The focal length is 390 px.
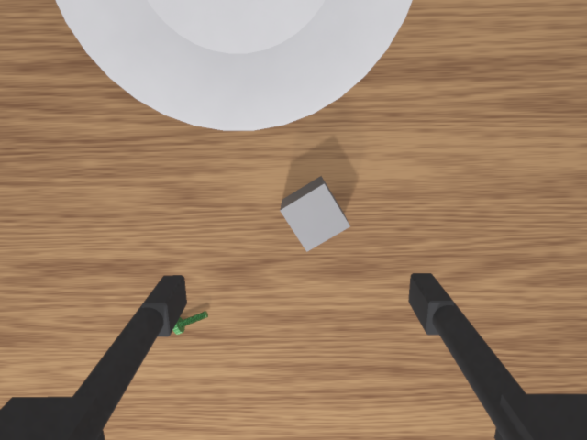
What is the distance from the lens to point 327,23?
0.269 m

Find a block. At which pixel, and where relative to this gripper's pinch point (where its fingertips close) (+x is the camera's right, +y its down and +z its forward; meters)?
[314, 214], offset (0.013, -0.033, 0.114)

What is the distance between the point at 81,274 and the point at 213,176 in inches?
5.62

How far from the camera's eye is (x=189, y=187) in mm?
308

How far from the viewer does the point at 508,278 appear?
1.067 ft

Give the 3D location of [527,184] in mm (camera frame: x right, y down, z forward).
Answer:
(183, -28, 305)

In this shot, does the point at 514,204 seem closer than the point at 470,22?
No

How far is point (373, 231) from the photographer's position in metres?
0.316

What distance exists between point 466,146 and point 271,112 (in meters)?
0.150

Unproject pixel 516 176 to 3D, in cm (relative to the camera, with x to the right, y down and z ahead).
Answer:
(17.3, -3.4, 30.3)

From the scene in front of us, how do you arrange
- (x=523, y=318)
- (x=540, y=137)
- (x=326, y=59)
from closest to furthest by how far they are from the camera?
1. (x=326, y=59)
2. (x=540, y=137)
3. (x=523, y=318)

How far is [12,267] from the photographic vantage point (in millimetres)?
328

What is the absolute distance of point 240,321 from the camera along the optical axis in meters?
0.339

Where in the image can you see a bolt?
(188, 322)

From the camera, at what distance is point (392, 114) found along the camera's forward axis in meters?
0.292

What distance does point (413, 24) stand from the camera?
276 mm

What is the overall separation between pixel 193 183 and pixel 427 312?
8.64 inches

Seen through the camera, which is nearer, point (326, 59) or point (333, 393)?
point (326, 59)

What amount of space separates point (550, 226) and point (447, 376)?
156mm
